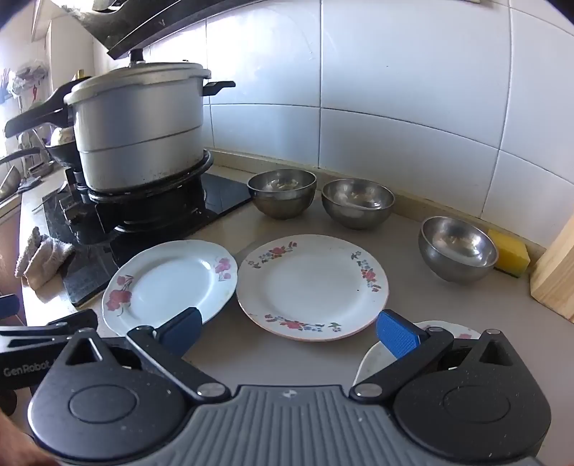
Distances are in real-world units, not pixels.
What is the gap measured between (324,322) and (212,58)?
25.64 inches

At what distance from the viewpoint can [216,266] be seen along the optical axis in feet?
1.029

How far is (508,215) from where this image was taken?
0.335m

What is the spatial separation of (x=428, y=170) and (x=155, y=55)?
87.8 centimetres

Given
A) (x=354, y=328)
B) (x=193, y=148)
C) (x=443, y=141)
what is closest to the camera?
(x=354, y=328)

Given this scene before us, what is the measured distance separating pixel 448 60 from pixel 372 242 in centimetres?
31.5

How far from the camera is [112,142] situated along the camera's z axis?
0.305 meters

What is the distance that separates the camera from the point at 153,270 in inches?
12.39

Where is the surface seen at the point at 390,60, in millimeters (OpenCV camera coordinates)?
(157, -303, 330)

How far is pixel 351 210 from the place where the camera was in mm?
367

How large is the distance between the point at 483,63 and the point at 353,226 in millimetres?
338

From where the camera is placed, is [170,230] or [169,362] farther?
[170,230]

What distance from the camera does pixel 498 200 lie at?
33.7 centimetres

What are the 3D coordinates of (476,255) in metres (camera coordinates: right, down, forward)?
(0.252, 0.009, 0.303)

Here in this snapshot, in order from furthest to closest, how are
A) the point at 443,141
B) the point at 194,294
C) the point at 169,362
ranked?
the point at 443,141
the point at 194,294
the point at 169,362

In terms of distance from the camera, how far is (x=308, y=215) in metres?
0.438

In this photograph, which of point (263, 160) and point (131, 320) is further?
point (263, 160)

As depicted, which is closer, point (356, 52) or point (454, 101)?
point (454, 101)

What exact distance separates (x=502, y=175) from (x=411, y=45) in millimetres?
248

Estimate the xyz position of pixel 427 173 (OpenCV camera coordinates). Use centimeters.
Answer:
(22.6, -12.7, 39.9)

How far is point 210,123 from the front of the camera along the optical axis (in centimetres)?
65.0

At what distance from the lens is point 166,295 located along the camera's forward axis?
0.284m

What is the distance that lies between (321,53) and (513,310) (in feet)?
1.696
